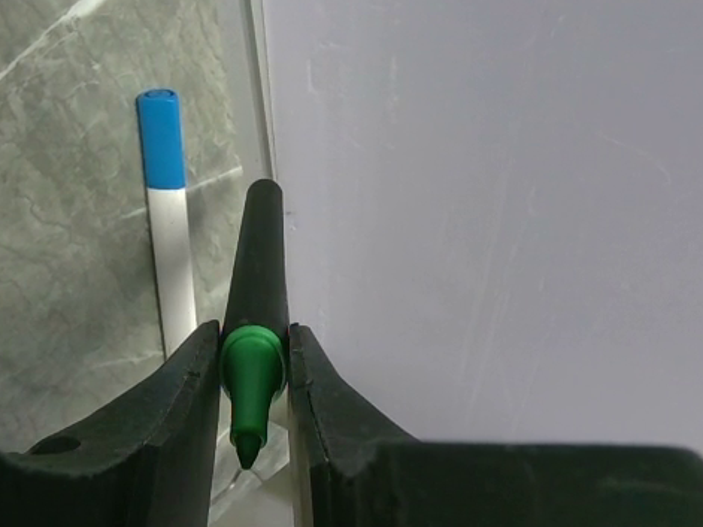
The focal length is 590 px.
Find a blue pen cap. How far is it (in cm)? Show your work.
Location: (158, 105)
Edge pixels: (156, 89), (166, 189)
Size in pixels = sqrt((166 - 156)^2 + (189 - 89)^2) = 100 px
True size: about 3.2 cm
Depth = focal length * true size / size in pixels = 590 * 3.2 / 100 = 18.9 cm
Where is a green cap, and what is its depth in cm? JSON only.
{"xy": [251, 359], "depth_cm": 12.1}
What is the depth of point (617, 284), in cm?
23.8
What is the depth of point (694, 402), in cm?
25.1
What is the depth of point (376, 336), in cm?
34.6
